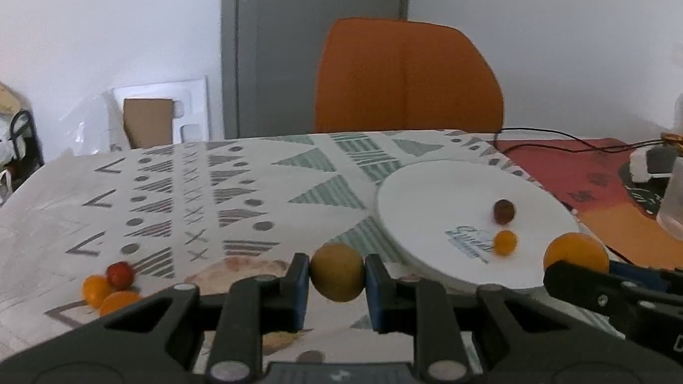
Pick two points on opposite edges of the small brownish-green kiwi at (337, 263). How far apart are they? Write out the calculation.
Real size ≈ 2.4 cm
Opposite edges: (337, 242), (337, 302)
Size in the image = 302 − 242 = 60 px
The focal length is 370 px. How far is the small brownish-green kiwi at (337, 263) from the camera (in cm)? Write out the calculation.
Depth = focal length × real size / size in the image = 370 × 2.4 / 60 = 14.8 cm
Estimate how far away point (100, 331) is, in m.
0.063
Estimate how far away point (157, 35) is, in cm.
140.5
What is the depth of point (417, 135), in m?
0.580
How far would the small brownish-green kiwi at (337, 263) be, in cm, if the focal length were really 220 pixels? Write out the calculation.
Depth = focal length × real size / size in the image = 220 × 2.4 / 60 = 8.8 cm
